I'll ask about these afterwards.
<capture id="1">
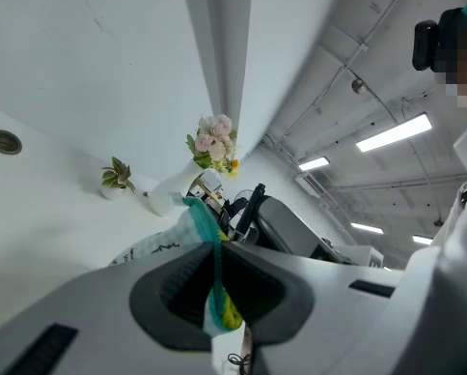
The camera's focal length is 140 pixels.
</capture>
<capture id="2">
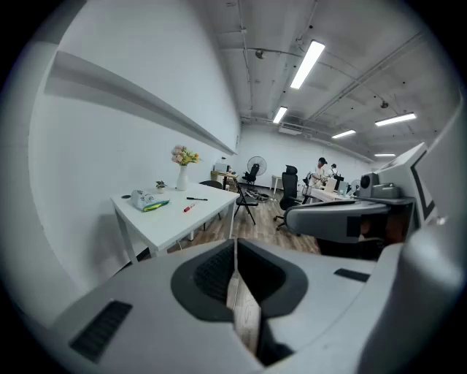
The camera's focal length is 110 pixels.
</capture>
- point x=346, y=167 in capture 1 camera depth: 3.27 metres
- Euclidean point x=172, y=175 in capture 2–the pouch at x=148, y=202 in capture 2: 0.86 metres
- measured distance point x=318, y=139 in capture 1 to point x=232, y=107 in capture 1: 3.07 metres
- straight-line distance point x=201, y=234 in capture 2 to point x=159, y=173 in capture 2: 1.00 metres
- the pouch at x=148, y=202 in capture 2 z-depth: 0.48 metres
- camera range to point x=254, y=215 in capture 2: 2.40 metres
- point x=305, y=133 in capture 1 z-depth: 3.43 metres
